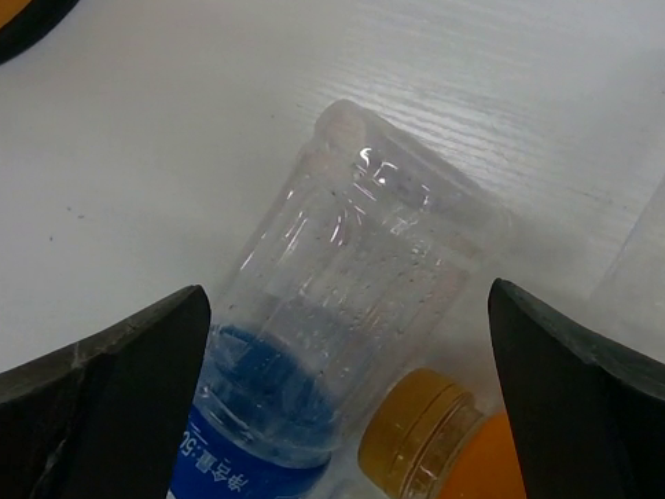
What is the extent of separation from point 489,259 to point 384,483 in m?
0.080

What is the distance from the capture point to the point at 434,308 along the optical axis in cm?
19.2

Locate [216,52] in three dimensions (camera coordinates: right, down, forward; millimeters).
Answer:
(-47, -79, 218)

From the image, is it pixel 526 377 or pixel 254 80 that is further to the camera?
pixel 254 80

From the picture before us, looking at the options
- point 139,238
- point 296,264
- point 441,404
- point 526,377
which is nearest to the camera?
point 526,377

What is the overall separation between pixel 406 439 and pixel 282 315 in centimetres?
7.3

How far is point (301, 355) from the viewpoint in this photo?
8.35 inches

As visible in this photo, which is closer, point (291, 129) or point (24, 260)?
point (291, 129)

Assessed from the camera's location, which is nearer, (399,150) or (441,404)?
(441,404)

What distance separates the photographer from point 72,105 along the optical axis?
0.805 feet

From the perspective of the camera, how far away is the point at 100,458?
0.094 metres

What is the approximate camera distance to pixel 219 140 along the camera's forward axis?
8.64 inches

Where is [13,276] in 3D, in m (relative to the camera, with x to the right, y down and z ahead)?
(-0.149, 0.013, 0.263)

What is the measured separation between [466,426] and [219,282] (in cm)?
11.3

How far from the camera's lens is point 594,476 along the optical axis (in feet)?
0.270

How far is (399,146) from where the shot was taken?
19.3 cm

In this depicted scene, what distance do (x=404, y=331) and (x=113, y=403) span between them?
11.7 centimetres

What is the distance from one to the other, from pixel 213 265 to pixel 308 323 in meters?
0.046

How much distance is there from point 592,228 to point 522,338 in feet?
0.239

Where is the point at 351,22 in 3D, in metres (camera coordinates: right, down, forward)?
(0.007, -0.084, 0.197)

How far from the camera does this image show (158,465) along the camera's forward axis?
119 millimetres

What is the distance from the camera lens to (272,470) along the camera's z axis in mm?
166

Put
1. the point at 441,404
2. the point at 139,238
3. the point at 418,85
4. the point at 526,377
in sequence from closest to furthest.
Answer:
the point at 526,377
the point at 441,404
the point at 418,85
the point at 139,238
